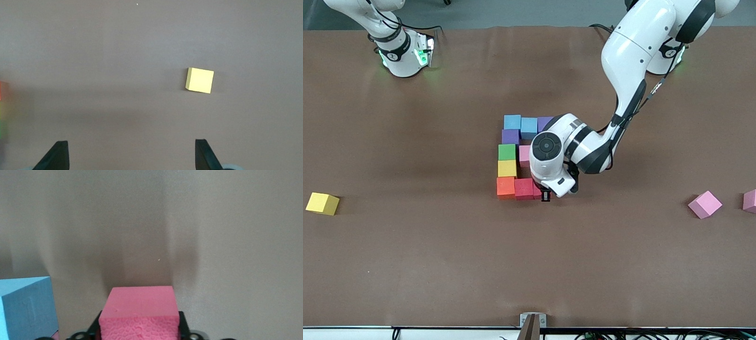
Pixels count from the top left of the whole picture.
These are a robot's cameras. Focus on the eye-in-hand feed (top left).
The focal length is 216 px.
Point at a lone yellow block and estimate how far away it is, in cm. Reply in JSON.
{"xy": [200, 80], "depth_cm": 58.7}
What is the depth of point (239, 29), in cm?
63.9
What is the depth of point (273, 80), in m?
0.637
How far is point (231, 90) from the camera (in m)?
0.642
